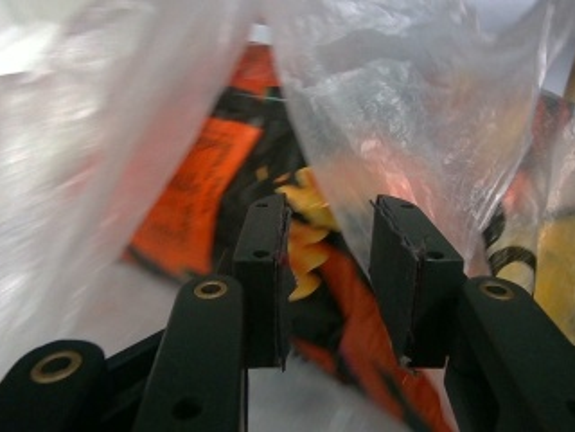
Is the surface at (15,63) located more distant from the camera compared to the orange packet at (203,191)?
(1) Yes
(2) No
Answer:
(1)
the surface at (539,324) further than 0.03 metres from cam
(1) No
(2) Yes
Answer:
(2)
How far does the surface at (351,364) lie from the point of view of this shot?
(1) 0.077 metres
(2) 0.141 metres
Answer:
(2)
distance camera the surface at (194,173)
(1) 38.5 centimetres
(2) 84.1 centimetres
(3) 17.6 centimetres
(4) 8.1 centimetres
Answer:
(3)
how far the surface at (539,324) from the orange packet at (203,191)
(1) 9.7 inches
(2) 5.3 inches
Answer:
(2)
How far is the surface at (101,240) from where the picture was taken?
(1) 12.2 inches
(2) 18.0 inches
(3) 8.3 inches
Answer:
(3)
